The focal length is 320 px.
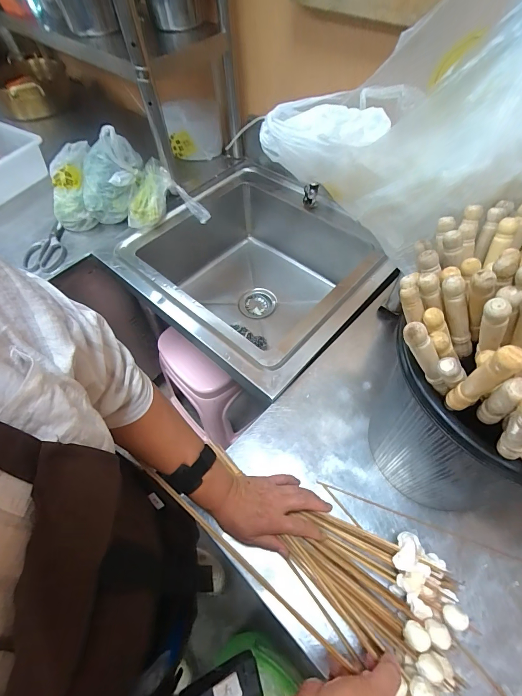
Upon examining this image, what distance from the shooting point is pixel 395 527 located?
18.62 inches

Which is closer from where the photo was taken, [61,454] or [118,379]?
[61,454]

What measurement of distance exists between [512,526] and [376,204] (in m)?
0.487

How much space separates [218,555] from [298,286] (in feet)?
2.996

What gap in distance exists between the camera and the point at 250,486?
45.0cm

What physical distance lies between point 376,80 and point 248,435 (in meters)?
0.507

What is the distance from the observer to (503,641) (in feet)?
1.322

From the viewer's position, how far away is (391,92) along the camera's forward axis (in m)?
0.370

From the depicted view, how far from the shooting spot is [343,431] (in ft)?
1.825

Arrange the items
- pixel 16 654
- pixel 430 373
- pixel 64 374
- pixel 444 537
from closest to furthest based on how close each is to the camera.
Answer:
pixel 16 654 < pixel 64 374 < pixel 430 373 < pixel 444 537

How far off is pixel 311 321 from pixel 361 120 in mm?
384

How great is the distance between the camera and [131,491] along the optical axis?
0.359 meters

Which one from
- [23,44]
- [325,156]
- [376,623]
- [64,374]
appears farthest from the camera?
[23,44]

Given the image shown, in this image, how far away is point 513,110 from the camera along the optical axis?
27.8cm

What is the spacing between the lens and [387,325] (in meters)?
0.686

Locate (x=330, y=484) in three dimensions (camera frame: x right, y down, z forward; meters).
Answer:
(0.108, 0.213, 0.506)

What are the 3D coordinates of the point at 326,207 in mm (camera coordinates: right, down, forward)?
(184, -397, 916)

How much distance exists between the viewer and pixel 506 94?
275 millimetres

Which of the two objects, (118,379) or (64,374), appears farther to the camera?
(118,379)

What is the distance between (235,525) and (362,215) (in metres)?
0.416

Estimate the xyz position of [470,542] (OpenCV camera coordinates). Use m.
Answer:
(0.296, 0.276, 0.460)

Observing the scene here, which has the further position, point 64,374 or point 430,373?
point 430,373

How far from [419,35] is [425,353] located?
332 mm
